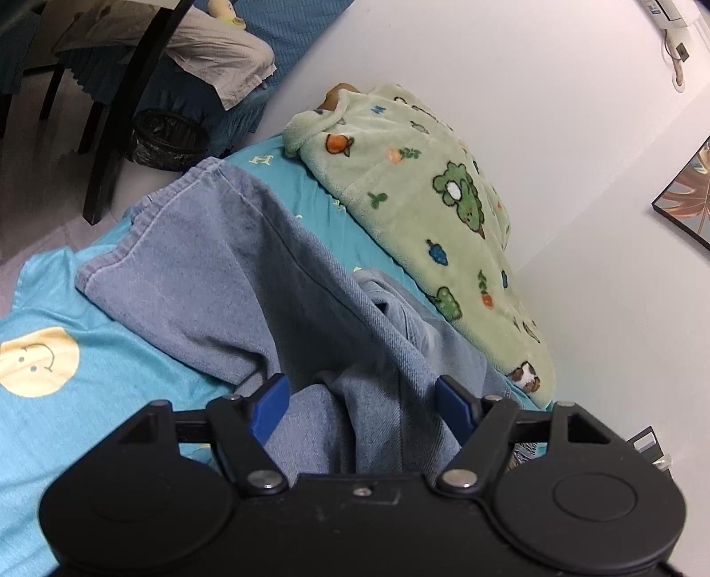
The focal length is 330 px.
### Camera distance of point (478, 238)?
69.8 centimetres

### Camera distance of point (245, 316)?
23.0 centimetres

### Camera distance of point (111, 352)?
17.6 centimetres

